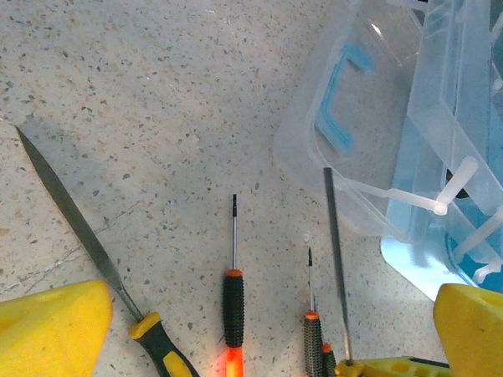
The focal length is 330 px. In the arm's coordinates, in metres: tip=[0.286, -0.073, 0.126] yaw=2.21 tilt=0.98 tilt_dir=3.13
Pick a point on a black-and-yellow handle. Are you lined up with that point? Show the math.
Black-and-yellow handle: pixel (175, 369)
Spot straight below the gripper: (132, 281)
Error right in the picture ≈ 0.022 m
Error up in the picture ≈ -0.044 m
Picture right, in the arm's axes = (cos(yaw), sin(yaw)) = (cos(2.21), sin(2.21)) = (-0.597, 0.803)
Picture up, in the arm's axes = (-sin(yaw), cos(yaw)) = (-0.803, -0.597)
Move = error right × picture right + error up × picture up = 0.022 × (-0.597, 0.803) + (-0.044) × (-0.803, -0.597) = (0.022, 0.044) m
Goal = tip + move = (0.286, -0.073) + (0.022, 0.044) = (0.308, -0.029) m
Distance to move = √(0.022² + 0.044²) = 0.049 m
Lined up (within 0.02 m)? 0.049 ≥ 0.02, so no
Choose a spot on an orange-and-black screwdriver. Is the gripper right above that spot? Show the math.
Orange-and-black screwdriver: pixel (312, 323)
Spot straight below the gripper: (132, 281)
Error right in the picture ≈ 0.134 m
Error up in the picture ≈ -0.033 m
Picture right, in the arm's axes = (cos(yaw), sin(yaw)) = (cos(2.21), sin(2.21)) = (-0.597, 0.803)
Picture up, in the arm's axes = (-sin(yaw), cos(yaw)) = (-0.803, -0.597)
Move = error right × picture right + error up × picture up = 0.134 × (-0.597, 0.803) + (-0.033) × (-0.803, -0.597) = (-0.053, 0.127) m
Goal = tip + move = (0.286, -0.073) + (-0.053, 0.127) = (0.233, 0.054) m
Distance to move = √((-0.053)² + 0.127²) = 0.138 m
Lined up (within 0.02 m)? 0.138 ≥ 0.02, so no
